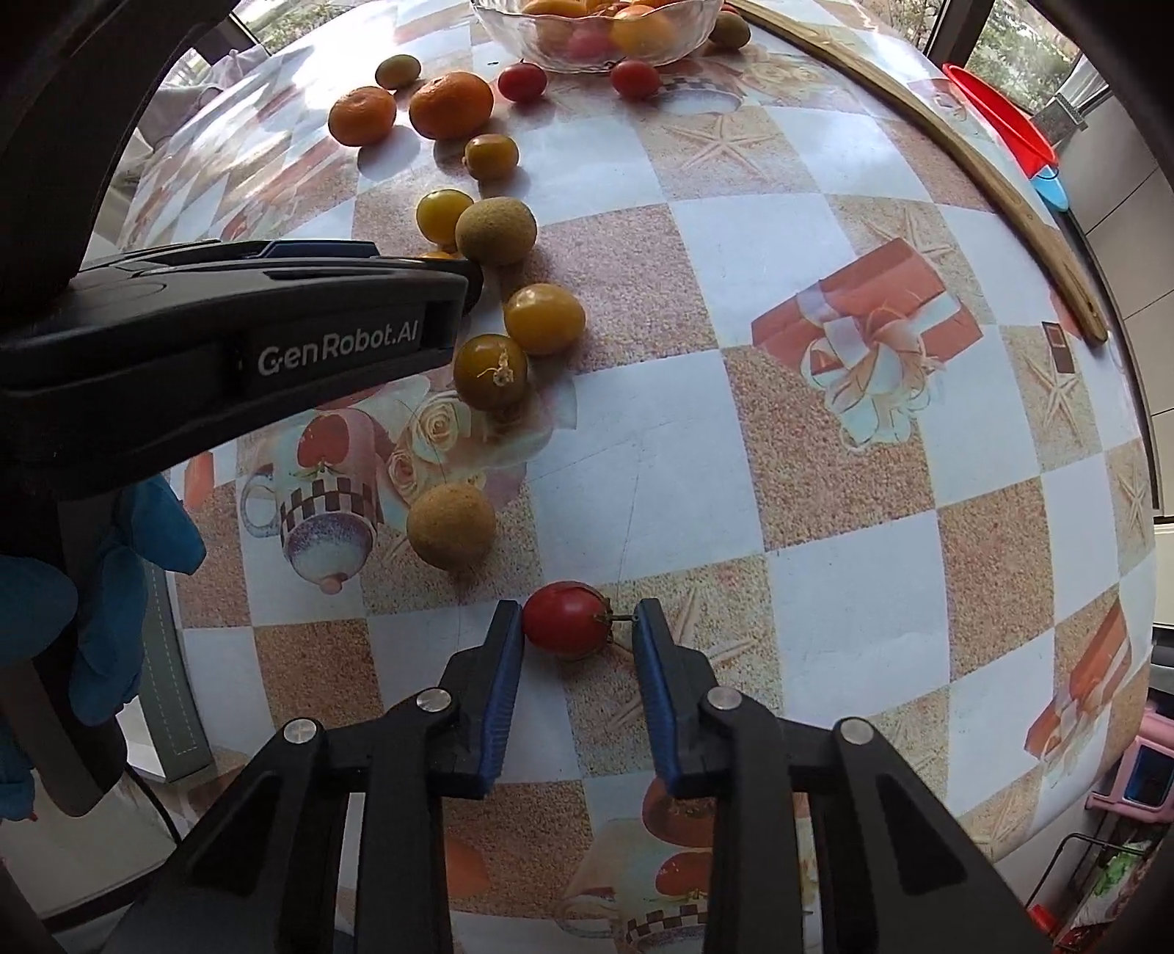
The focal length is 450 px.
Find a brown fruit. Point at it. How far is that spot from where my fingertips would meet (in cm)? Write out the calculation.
Where the fingertips would meet: at (579, 625), depth ~ 12.9 cm
Brown fruit: at (450, 521), depth ~ 11.6 cm
Forward = object depth - fingertip depth = 11.6 - 12.9 = -1.3 cm
Right of the fingertips ~ -3.4 cm
Down from the fingertips ~ -3.1 cm
Distance = sqrt(forward**2 + right**2 + down**2) = sqrt((-1.3)**2 + (-3.4)**2 + (-3.1)**2) = 4.8 cm
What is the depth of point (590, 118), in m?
0.15
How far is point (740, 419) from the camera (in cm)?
12.7
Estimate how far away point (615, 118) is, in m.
0.14
